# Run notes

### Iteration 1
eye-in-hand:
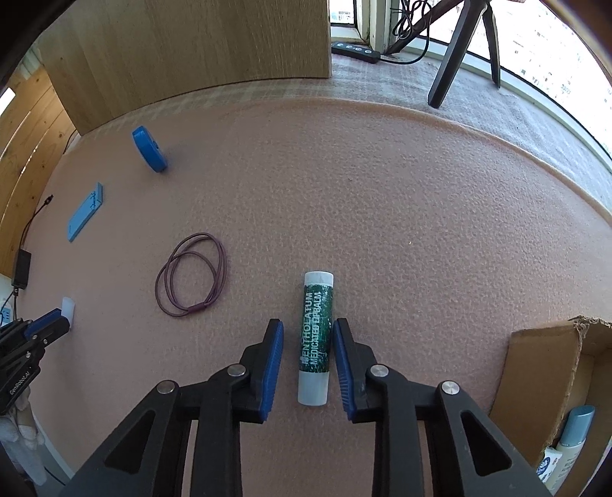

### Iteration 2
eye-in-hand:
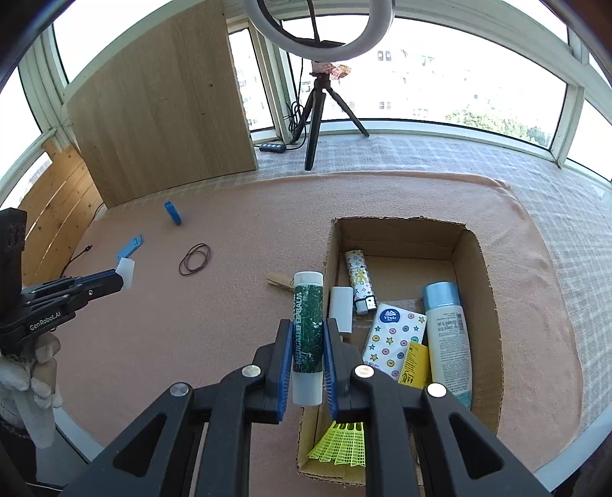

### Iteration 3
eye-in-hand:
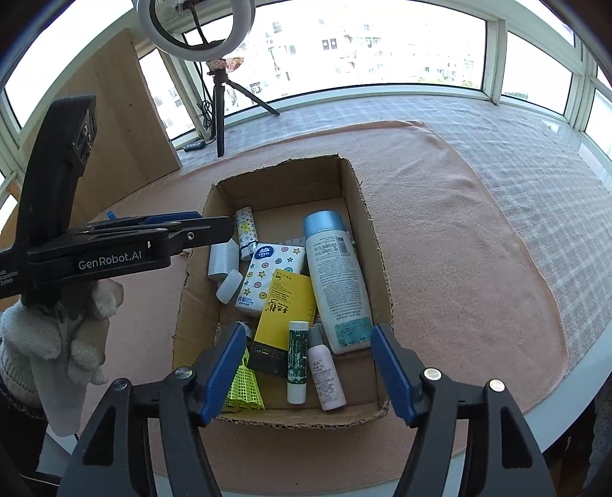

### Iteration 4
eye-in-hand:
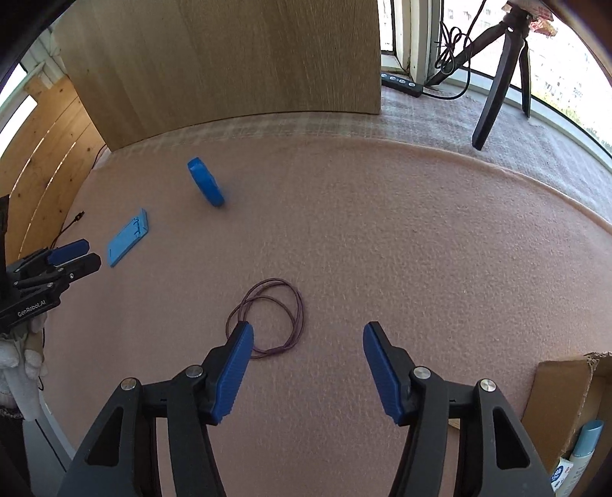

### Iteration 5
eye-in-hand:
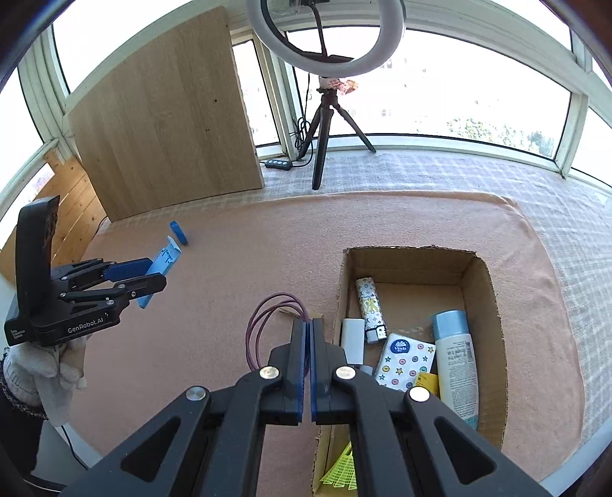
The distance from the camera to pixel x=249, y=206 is 438 mm.
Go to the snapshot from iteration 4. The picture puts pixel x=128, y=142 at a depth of 321 mm.
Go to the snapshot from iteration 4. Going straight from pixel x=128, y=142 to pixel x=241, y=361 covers 491 mm.
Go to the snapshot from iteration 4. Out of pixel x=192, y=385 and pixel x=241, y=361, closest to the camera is pixel x=192, y=385.
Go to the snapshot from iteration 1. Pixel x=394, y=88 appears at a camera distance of 184 mm.
